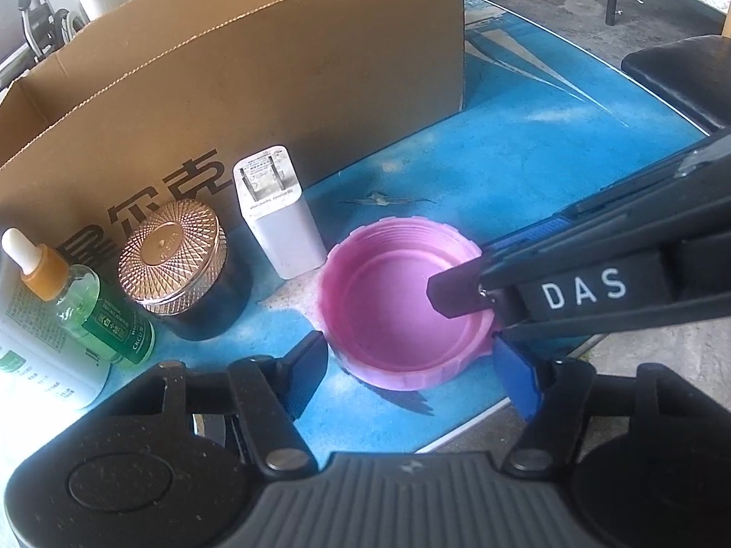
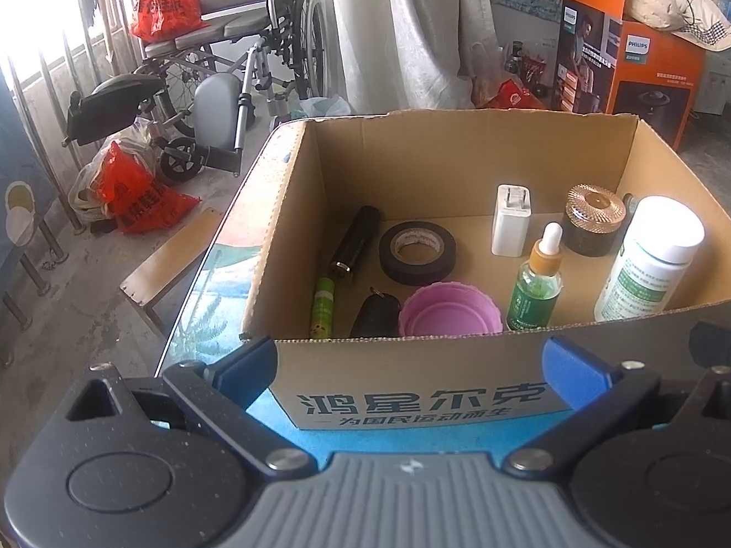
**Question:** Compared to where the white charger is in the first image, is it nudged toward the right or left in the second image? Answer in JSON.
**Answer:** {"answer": "right"}

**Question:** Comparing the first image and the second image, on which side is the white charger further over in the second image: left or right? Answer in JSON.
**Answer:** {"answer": "right"}

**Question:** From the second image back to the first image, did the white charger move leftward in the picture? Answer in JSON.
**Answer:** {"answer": "yes"}

